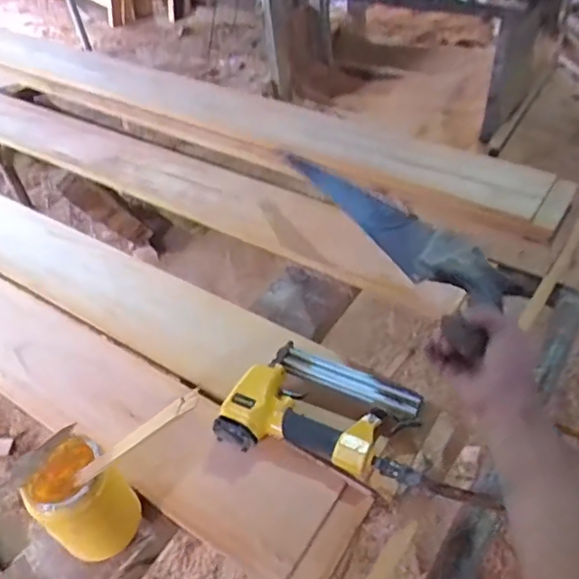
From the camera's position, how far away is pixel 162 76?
1290mm

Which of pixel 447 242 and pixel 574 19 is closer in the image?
pixel 447 242

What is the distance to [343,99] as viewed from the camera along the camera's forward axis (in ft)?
8.54

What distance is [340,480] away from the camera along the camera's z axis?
671 mm

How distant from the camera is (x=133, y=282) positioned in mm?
916

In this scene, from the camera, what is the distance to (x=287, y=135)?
1.20m

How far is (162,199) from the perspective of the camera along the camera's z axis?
3.697 feet

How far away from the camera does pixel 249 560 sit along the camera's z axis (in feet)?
2.05

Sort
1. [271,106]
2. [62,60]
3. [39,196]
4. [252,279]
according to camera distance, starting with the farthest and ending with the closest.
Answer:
[39,196] → [252,279] → [62,60] → [271,106]

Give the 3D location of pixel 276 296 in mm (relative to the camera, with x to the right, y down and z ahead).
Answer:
(-21, 11, 920)

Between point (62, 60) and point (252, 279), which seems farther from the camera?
point (252, 279)

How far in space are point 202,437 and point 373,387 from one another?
0.23 meters

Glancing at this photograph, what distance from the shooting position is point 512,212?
90.4cm

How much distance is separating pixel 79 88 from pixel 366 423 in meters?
1.18

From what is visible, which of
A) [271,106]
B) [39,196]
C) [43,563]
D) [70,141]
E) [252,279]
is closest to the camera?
[43,563]

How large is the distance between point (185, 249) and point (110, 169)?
3.377ft

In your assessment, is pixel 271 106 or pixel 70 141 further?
pixel 70 141

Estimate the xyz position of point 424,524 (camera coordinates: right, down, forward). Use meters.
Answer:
(0.343, 0.598, 1.393)

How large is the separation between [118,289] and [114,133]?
495 mm

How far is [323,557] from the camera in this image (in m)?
0.62

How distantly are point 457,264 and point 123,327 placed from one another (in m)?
0.53

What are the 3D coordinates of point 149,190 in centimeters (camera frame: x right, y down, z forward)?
(-29.2, -20.7, 114.5)

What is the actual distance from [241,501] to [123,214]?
1421mm
